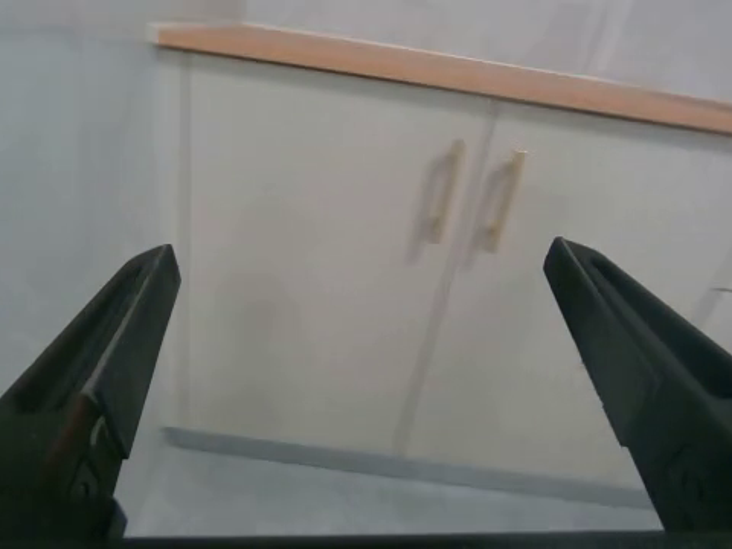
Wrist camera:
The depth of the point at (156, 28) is 24in.
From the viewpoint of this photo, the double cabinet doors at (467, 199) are 29in away.
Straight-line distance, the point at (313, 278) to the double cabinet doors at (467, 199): 10in.
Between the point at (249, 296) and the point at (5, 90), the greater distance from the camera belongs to the point at (249, 296).
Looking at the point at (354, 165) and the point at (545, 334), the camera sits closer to the point at (354, 165).
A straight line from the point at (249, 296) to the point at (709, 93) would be 31in long.
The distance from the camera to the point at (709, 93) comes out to 32in.
